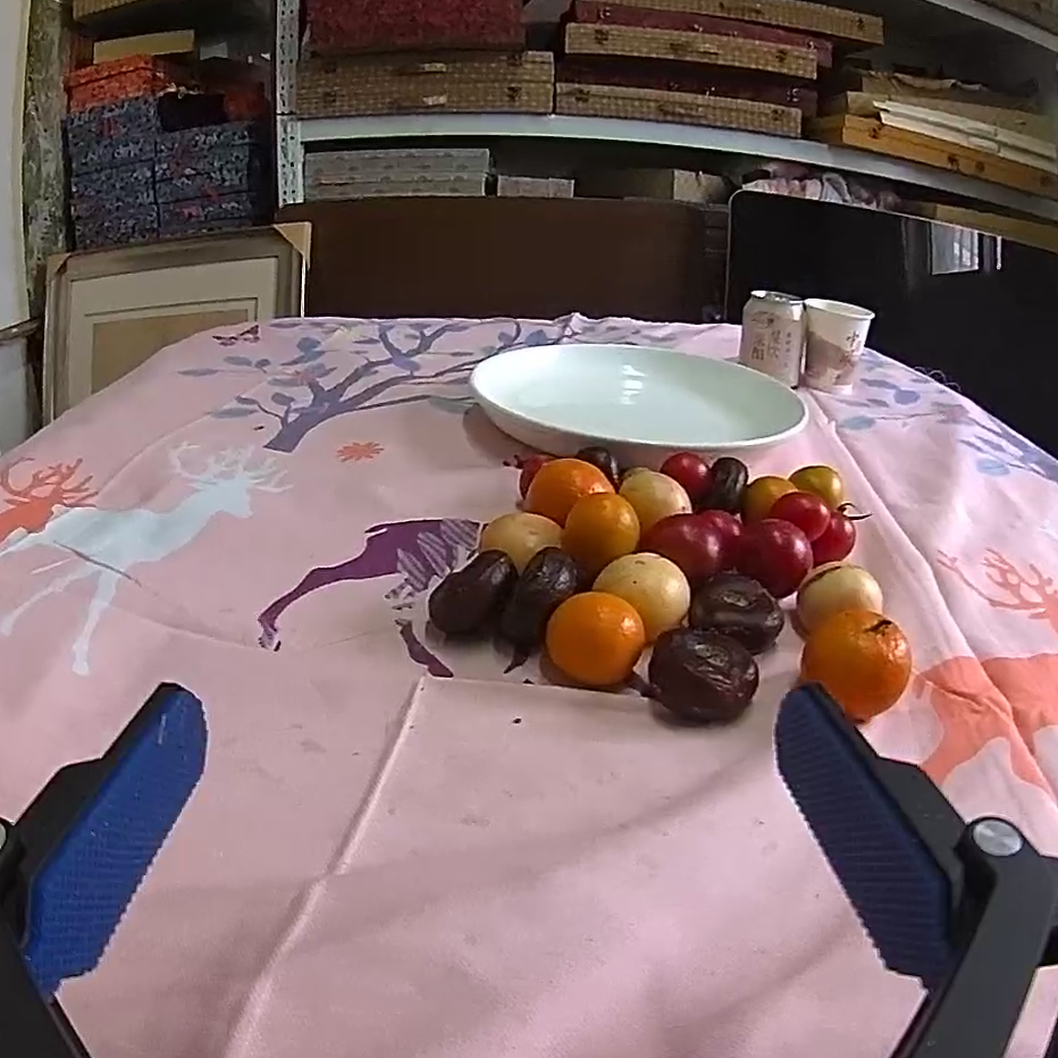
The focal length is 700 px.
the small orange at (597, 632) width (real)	3.7 centimeters
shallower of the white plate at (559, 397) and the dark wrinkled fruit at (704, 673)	the dark wrinkled fruit
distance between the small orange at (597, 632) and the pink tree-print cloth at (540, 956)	13.1 centimeters
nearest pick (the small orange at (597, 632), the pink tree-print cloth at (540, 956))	the pink tree-print cloth
